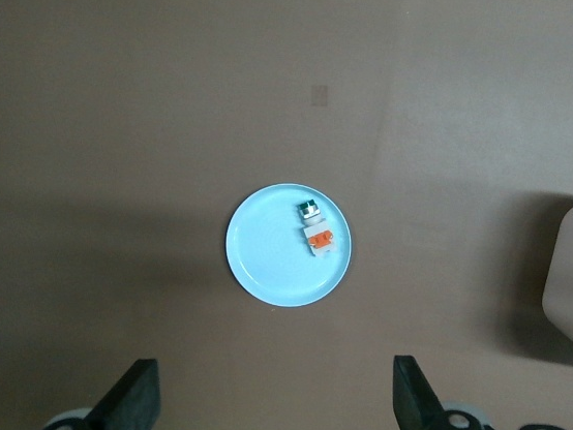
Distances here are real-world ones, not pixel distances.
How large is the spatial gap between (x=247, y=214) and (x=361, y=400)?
0.344m

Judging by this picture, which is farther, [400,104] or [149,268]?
[149,268]

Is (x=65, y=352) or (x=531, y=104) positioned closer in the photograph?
(x=531, y=104)

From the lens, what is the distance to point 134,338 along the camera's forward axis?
64.4 cm

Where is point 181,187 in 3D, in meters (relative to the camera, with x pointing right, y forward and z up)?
(-0.156, 0.607, 0.041)

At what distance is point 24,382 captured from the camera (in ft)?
2.194

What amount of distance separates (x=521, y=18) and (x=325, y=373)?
0.594 meters

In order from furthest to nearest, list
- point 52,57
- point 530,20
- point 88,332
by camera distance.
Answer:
point 88,332 > point 52,57 > point 530,20

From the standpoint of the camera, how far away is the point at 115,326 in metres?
0.644

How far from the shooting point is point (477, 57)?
21.58 inches

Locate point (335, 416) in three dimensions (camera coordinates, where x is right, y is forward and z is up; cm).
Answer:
(7.9, 63.4, -32.1)

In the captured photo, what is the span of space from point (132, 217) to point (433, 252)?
1.500 feet

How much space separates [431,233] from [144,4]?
53.1 cm

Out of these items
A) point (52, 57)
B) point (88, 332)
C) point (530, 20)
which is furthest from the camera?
point (88, 332)

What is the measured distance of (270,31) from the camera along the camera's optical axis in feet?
1.860

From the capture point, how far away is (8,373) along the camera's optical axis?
669mm

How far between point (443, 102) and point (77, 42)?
53.6 centimetres

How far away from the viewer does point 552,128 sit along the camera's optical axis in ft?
1.810

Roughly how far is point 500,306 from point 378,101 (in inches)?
14.13

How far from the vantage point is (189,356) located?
641 millimetres

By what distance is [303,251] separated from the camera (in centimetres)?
60.3

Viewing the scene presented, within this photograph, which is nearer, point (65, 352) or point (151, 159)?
point (151, 159)

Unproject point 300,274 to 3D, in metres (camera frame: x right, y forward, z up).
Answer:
(0.022, 0.607, -0.090)
